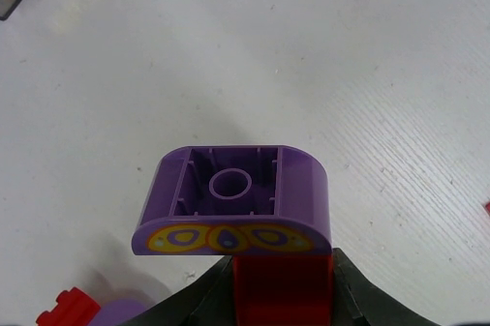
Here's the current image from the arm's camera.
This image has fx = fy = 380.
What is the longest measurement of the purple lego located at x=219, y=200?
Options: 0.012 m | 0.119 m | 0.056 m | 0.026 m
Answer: 0.056 m
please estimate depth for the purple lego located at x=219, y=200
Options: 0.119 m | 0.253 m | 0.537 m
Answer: 0.119 m
